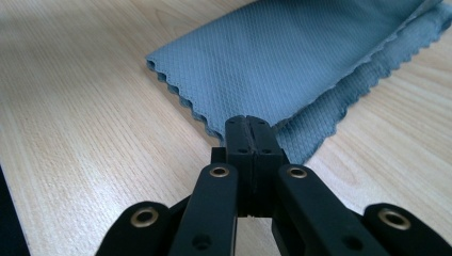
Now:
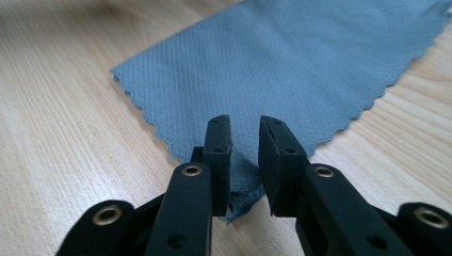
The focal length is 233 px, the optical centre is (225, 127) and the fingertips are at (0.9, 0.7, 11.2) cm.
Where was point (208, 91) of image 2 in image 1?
[238, 75]
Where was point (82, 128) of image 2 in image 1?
[119, 110]
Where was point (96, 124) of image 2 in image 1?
[132, 106]
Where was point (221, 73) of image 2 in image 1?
[248, 60]
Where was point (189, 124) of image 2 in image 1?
[223, 102]
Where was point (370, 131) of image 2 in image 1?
[390, 114]
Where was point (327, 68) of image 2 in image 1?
[346, 59]
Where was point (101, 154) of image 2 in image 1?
[141, 134]
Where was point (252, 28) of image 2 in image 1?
[274, 21]
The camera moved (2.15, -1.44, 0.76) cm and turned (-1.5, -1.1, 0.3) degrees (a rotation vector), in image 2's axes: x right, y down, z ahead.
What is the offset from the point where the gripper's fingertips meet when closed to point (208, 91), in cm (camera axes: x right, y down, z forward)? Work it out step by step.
Same point in image 1: (238, 75)
Lens distortion: small
Without the rotation = (238, 75) rotated by (1.5, 1.1, -0.3) degrees = (242, 68)
Parallax in x = 242 - 208 = 34 px
Pixels from centre = 242 - 225 = 17 px
Depth = (focal length * move right - pixels from centre * move ahead) / parallax = (233 * 2.15 - 17 * 0.76) / 34 = (500.95 - 12.92) / 34 = 488.03 / 34 = 14.4 cm
Right of the camera = (x - centre x) * depth / focal length = (208 - 225) * 14.4 / 233 = -1.1 cm
Down from the camera = (y - centre y) * depth / focal length = (91 - 127) * 14.4 / 233 = -2.2 cm
From the fingertips = (right, down, depth) - fingertips = (-1.1, -2.2, 14.4) - (0.9, 0.7, 11.2) = (-2.0, -2.9, 3.2) cm
Between the fingers? no
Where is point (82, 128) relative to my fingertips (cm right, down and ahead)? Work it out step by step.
Same point in image 1: (119, 110)
Lens distortion: small
Without the rotation = (119, 110) rotated by (1.5, 1.1, -0.3) degrees = (124, 105)
Parallax in x = 124 - 82 = 42 px
Pixels from centre = 124 - 225 = -101 px
Depth = (focal length * move right - pixels from centre * move ahead) / parallax = (233 * 2.15 - (-101) * 0.76) / 42 = (500.95 - (-76.76)) / 42 = 577.71 / 42 = 13.8 cm
Right of the camera = (x - centre x) * depth / focal length = (82 - 225) * 13.8 / 233 = -8.5 cm
Down from the camera = (y - centre y) * depth / focal length = (128 - 127) * 13.8 / 233 = 0.1 cm
From the fingertips = (right, down, depth) - fingertips = (-8.5, 0.1, 13.8) - (0.9, 0.7, 11.2) = (-9.4, -0.6, 2.6) cm
Between the fingers? no
